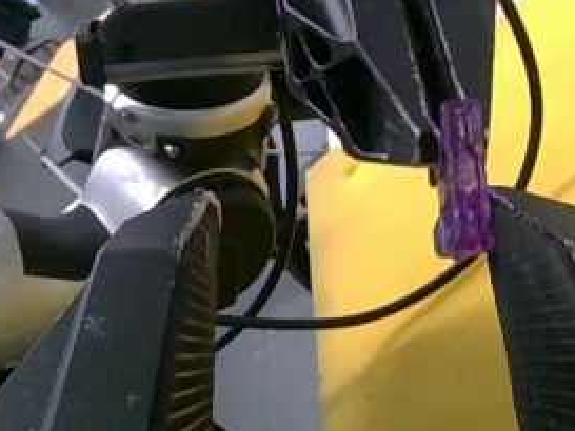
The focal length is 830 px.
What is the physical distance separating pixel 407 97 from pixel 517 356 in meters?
0.034

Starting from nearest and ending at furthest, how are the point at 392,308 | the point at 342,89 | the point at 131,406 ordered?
1. the point at 131,406
2. the point at 342,89
3. the point at 392,308

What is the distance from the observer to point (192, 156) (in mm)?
318

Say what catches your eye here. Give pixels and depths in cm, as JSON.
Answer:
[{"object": "purple fuse", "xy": [458, 177], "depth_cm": 9.5}]

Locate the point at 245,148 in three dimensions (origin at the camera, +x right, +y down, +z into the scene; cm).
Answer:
(-1.7, -2.6, 32.5)

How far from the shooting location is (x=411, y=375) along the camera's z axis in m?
0.381

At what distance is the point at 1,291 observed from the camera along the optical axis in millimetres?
308

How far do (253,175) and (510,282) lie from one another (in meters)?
0.247

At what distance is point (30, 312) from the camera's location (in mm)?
318

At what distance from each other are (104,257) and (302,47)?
0.265 feet

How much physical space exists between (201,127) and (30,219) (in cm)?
8.4

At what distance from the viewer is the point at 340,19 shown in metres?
0.123

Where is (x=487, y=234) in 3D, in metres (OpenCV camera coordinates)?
(0.022, 0.002, 0.094)

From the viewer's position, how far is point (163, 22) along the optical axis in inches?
6.31

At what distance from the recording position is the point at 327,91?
0.127 m

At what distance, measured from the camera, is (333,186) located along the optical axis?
551 millimetres

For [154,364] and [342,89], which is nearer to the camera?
[154,364]
